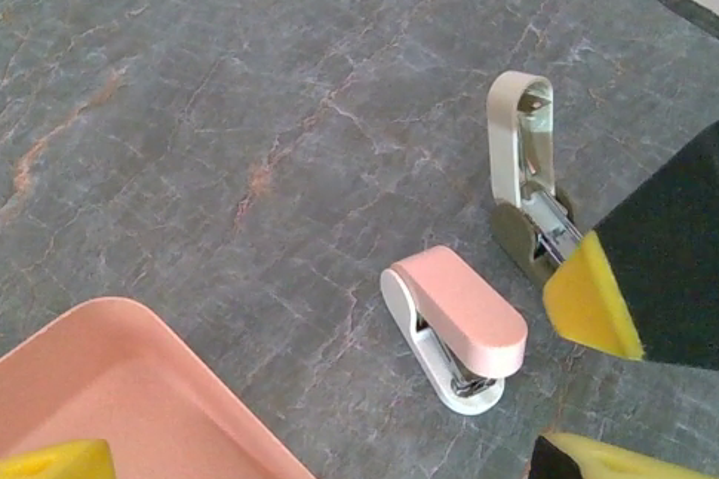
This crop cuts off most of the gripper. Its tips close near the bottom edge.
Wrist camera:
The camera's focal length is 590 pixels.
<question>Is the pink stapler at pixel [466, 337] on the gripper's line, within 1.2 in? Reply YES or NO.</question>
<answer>NO.</answer>
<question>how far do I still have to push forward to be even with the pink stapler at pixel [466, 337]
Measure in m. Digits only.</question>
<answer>0.101</answer>
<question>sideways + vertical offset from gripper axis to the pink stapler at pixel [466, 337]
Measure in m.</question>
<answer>right: 0.051, then down: 0.044</answer>
